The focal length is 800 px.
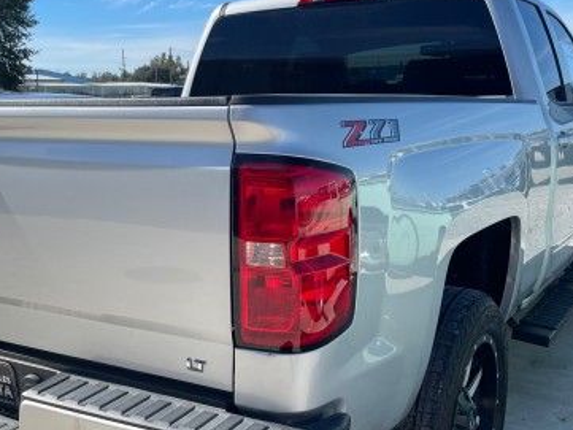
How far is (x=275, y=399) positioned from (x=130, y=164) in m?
0.70

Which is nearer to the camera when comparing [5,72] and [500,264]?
[500,264]

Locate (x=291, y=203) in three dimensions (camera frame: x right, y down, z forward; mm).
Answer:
(10, -26, 1904)

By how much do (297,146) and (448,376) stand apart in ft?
3.42

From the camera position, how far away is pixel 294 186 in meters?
1.91

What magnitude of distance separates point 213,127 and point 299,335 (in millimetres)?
548

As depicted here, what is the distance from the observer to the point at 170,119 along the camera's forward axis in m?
1.99

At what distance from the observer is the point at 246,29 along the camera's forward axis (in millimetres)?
4298

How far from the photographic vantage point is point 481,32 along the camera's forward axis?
12.4ft

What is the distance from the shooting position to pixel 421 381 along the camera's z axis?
98.5 inches

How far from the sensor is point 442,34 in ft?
12.7

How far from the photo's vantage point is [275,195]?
1.91 m

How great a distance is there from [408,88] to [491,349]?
56.7 inches

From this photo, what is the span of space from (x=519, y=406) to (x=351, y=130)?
2645mm

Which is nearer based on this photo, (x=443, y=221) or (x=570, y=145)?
(x=443, y=221)

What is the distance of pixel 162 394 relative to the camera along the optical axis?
209 centimetres

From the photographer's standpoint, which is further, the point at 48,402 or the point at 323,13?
the point at 323,13

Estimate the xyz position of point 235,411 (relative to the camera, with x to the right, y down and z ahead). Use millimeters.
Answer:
(-129, 502, 2016)

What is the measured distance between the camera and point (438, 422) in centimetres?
254

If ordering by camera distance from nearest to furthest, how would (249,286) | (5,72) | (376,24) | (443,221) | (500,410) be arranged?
(249,286) < (443,221) < (500,410) < (376,24) < (5,72)

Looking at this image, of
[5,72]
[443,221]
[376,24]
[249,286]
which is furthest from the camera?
[5,72]

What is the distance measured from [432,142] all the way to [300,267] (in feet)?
2.61

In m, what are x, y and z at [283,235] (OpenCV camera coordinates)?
(-0.01, 0.05, 1.91)
